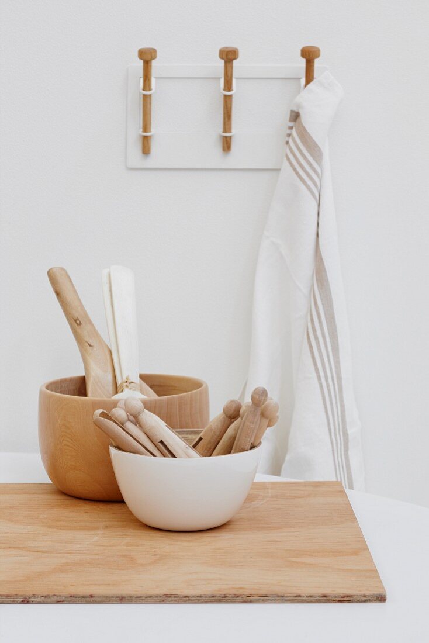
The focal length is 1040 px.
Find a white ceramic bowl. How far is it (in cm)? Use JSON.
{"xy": [185, 488], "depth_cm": 105.2}
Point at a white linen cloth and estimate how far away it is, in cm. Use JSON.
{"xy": [306, 310], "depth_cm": 149.5}
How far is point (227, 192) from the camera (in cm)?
153.6
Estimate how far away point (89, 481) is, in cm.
116.3
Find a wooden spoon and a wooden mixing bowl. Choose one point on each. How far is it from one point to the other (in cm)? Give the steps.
Wooden spoon: at (85, 336), depth: about 126.6 cm
Wooden mixing bowl: at (90, 443), depth: about 115.2 cm
Difference across the image: about 11.8 cm
Depth difference = 126.6 - 115.2 = 11.4 cm
Total distance = sqrt(difference across the image^2 + depth difference^2) = sqrt(11.8^2 + 11.4^2) = 16.4 cm
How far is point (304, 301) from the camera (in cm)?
149.2
